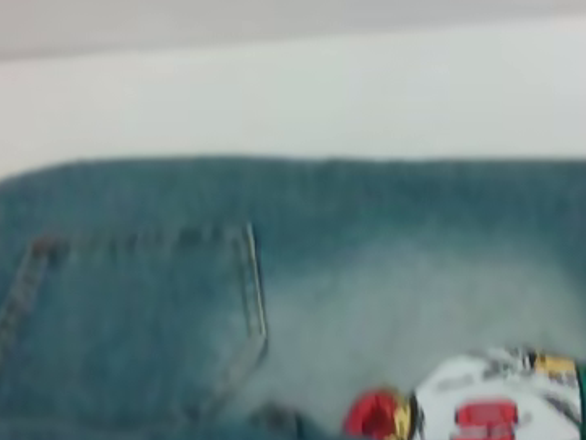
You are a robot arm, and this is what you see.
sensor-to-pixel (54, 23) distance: 58 cm
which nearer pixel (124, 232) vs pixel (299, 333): pixel (299, 333)
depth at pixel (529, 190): 37 cm
